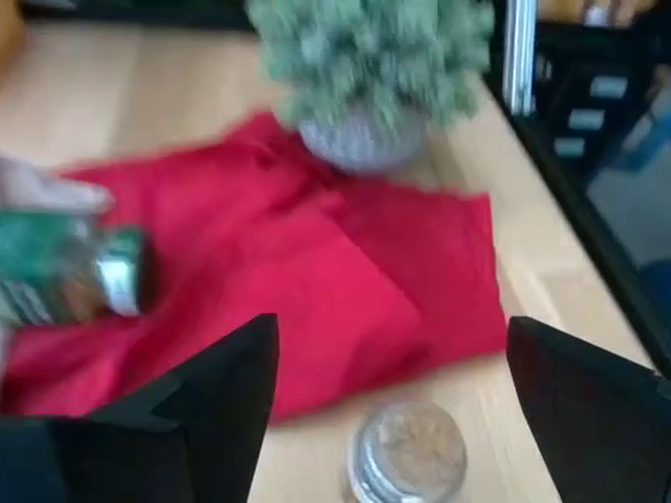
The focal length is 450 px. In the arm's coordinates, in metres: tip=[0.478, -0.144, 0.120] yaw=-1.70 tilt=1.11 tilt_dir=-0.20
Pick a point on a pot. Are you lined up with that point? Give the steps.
Pot: pixel (407, 450)
Spot straight below the gripper: (328, 483)
Gap right in the picture ≈ 0.019 m
Gap up in the picture ≈ -0.007 m, after correcting for the viewing angle (in raw pixels, the point is above the landing spot)
Picture right, in the arm's axes = (cos(yaw), sin(yaw)) = (cos(-1.70), sin(-1.70)) = (-0.129, -0.992)
Picture up, in the arm's axes = (-sin(yaw), cos(yaw)) = (0.992, -0.129)
Move = gap right × picture right + gap up × picture up = 0.019 × (-0.129, -0.992) + (-0.007) × (0.992, -0.129) = (-0.009, -0.018) m
Goal = tip + move = (0.478, -0.144) + (-0.009, -0.018) = (0.469, -0.162) m
Length of the move = √((-0.009)² + (-0.018)²) = 0.02012 m
Lined up (within 0.02 m)? 0.02012 ≥ 0.02, so no
